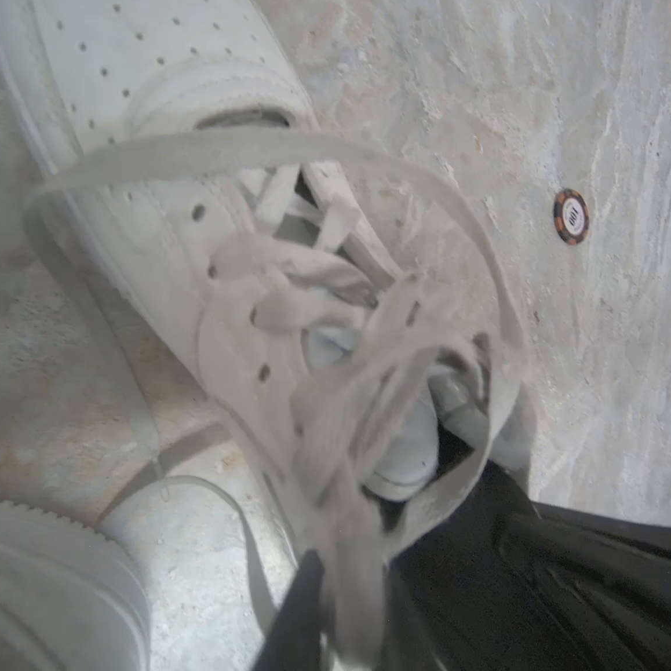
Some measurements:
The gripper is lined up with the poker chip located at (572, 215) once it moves 17.4 cm right and 3.4 cm up.
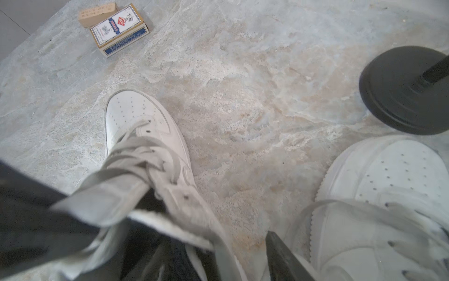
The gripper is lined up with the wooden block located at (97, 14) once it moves 24.5 cm left and 17.3 cm up.
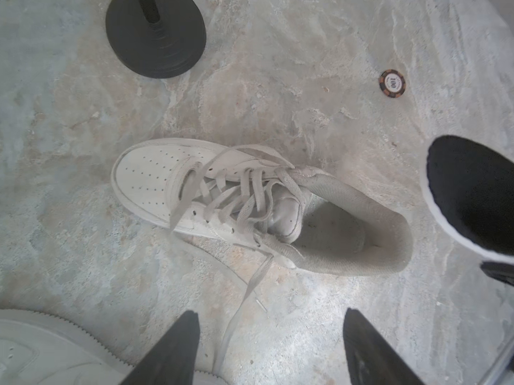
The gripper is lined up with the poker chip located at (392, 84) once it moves 16.9 cm right and 5.1 cm up.
